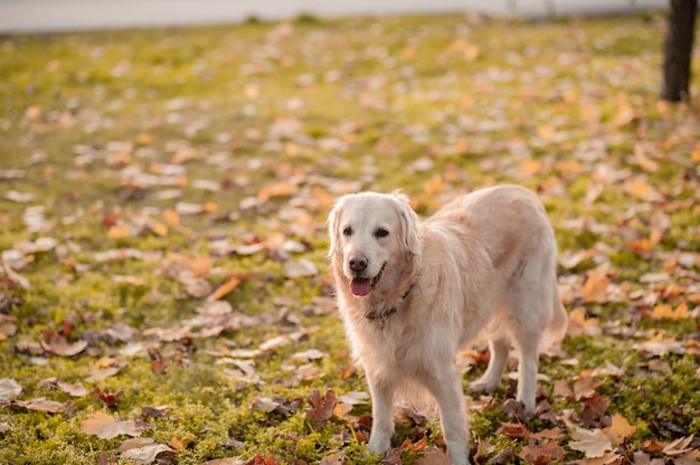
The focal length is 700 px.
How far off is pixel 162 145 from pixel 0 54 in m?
5.43

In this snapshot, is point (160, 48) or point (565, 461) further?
point (160, 48)

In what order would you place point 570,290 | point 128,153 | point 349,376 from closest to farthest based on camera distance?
1. point 349,376
2. point 570,290
3. point 128,153

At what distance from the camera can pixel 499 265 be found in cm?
425

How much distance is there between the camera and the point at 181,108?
32.9 feet

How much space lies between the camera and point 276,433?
4031 mm

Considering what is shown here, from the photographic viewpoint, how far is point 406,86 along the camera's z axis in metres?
10.8

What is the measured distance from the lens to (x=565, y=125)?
871cm

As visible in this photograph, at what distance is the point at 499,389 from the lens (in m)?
4.60

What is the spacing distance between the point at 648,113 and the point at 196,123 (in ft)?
19.0

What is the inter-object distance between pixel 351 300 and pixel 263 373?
3.94 feet

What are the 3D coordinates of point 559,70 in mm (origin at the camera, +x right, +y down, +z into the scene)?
(3163, -2438, 10617)

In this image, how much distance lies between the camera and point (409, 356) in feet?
12.2

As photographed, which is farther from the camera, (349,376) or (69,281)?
(69,281)

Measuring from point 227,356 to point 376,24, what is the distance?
10.3 meters

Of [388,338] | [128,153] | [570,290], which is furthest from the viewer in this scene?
[128,153]

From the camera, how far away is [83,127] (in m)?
9.36

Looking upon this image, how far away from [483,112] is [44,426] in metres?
7.06

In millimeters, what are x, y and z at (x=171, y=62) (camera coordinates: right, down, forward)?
(-3045, -2911, 12016)

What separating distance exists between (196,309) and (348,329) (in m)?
1.86

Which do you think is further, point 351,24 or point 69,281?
point 351,24

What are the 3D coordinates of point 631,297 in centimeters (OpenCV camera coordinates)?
(216, 50, 542)

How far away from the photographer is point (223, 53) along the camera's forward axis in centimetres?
1235
